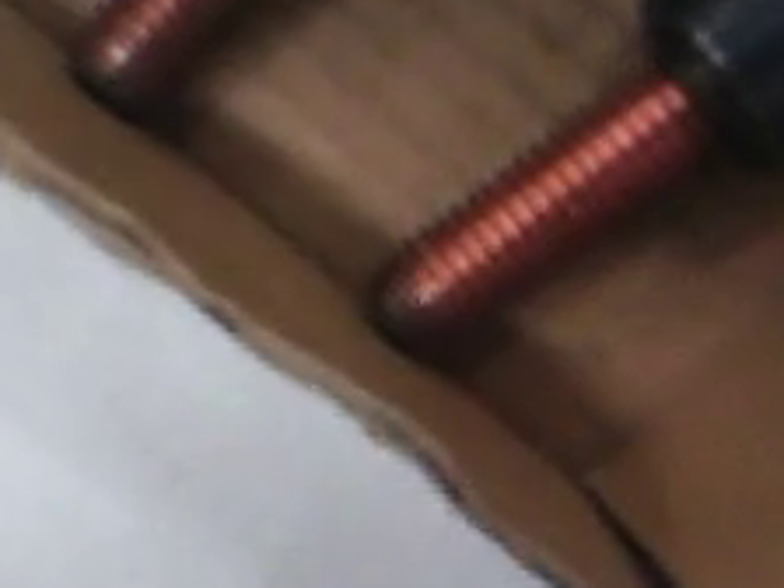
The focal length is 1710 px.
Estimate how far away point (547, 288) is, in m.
0.148
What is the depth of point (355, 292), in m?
0.149
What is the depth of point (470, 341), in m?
0.149
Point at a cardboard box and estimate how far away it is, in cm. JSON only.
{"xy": [778, 432], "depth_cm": 13.0}
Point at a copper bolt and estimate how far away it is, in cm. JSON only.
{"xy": [645, 141], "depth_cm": 13.4}
